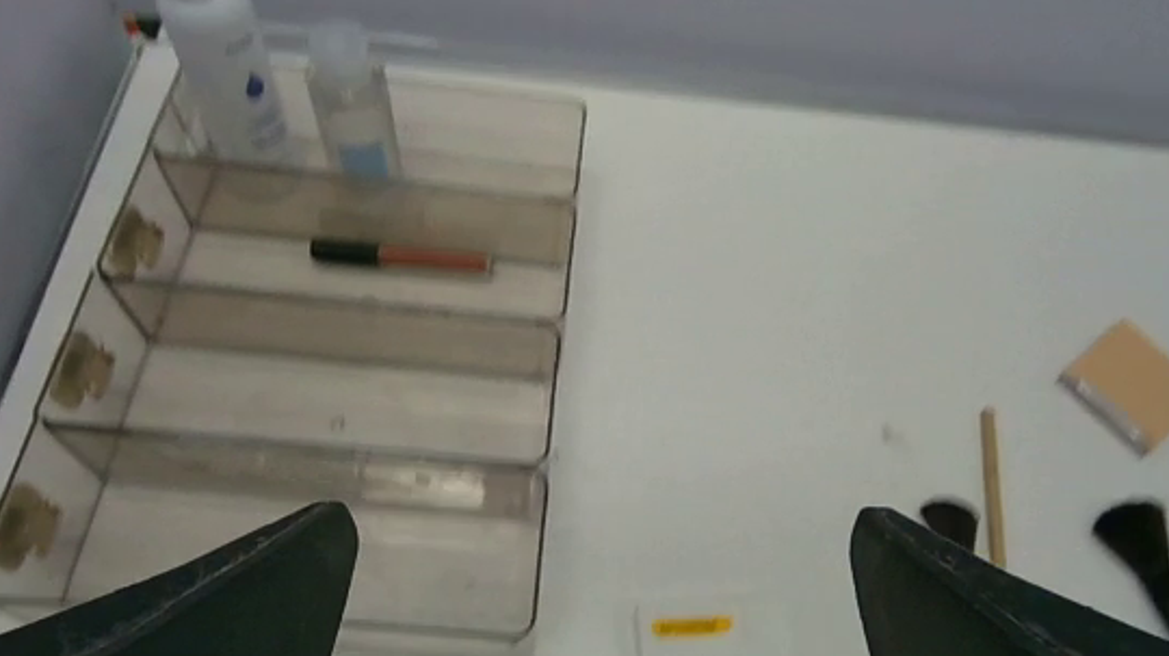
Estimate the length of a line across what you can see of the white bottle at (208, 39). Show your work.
Real size ~ 4.1 cm
Edges: (176, 50), (256, 24)
Size in pixels = sqrt((256 - 176)**2 + (50 - 24)**2) = 84 px
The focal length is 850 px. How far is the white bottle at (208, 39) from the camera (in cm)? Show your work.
Depth = focal length * real size / size in pixels = 850 * 4.1 / 84 = 41.5 cm
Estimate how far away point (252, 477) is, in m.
0.403
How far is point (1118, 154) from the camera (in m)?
0.615
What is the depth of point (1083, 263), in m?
0.561
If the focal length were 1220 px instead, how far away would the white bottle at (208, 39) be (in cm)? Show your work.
Depth = focal length * real size / size in pixels = 1220 * 4.1 / 84 = 59.5 cm
